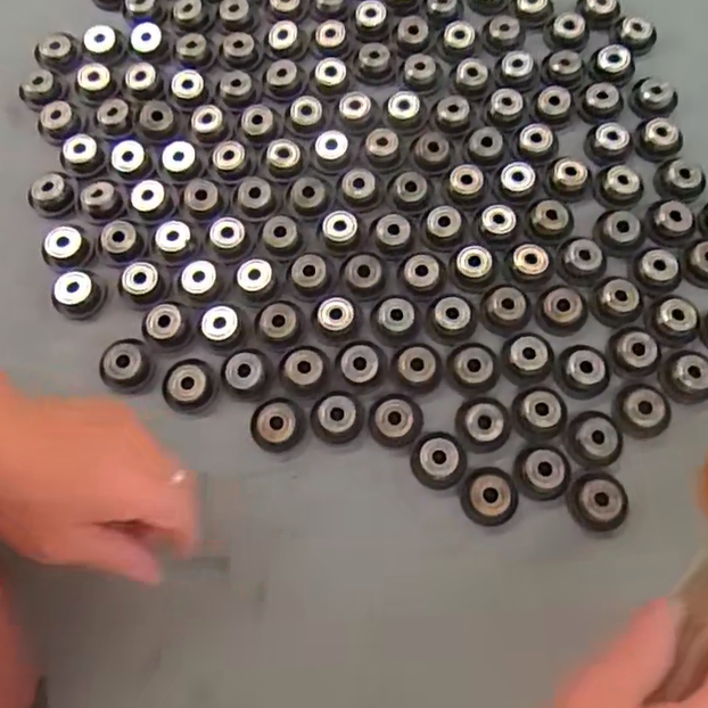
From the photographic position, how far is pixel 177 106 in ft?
1.560

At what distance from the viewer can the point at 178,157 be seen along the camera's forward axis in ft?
1.488

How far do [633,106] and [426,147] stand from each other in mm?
155

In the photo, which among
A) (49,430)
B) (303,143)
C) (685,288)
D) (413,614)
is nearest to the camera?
(49,430)

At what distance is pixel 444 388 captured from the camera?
0.407 meters

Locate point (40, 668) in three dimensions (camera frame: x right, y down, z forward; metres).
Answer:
(-0.151, 0.150, 0.348)

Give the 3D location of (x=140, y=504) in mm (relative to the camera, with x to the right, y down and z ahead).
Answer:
(-99, 69, 329)

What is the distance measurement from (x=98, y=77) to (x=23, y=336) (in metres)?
0.192

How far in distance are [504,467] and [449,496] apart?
0.036 meters

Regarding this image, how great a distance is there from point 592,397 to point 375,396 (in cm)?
13.2

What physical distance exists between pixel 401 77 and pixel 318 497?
0.295m

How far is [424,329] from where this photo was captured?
0.418 metres

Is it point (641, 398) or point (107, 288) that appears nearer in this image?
point (641, 398)

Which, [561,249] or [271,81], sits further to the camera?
[271,81]

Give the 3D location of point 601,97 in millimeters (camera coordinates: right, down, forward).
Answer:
(173, -180, 455)

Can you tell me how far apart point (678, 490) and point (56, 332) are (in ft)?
1.262

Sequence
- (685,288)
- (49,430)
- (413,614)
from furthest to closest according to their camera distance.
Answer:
(685,288)
(413,614)
(49,430)

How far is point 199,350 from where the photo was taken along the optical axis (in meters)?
0.426

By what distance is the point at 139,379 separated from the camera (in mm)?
418

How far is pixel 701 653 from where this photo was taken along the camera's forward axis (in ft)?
0.891

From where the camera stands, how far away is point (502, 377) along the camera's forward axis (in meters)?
0.407

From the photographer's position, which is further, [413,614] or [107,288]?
[107,288]

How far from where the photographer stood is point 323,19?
0.499 metres
